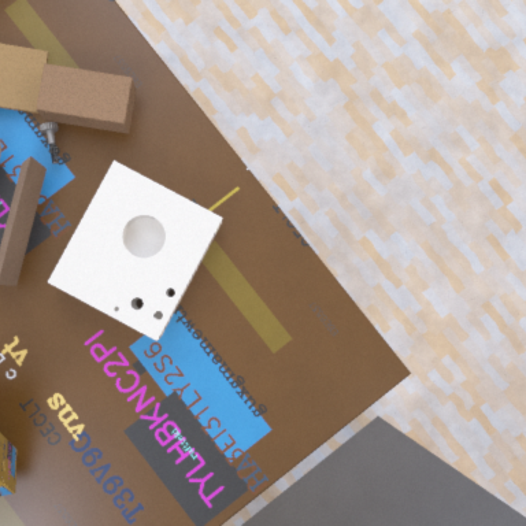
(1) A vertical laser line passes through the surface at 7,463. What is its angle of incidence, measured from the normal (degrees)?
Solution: Around 90 degrees
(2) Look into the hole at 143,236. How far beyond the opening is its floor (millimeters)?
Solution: Around 24 millimetres
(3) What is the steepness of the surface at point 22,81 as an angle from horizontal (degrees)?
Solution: Around 9 degrees
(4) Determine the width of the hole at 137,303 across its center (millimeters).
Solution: Around 13 millimetres
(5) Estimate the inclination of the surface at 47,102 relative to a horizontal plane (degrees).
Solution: Around 0 degrees
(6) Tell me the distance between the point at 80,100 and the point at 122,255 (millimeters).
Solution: Around 169 millimetres
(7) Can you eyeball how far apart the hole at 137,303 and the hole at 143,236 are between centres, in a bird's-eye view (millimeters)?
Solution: Around 69 millimetres
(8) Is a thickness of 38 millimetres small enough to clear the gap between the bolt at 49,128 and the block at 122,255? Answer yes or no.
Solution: Yes
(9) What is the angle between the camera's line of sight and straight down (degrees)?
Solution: Around 6 degrees
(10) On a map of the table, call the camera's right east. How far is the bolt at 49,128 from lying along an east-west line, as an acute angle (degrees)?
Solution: Around 78 degrees
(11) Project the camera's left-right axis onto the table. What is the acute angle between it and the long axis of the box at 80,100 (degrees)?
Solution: Around 9 degrees
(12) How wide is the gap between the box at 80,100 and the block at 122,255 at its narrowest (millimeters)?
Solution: Around 41 millimetres
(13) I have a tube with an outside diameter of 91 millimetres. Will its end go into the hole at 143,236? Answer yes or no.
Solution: No
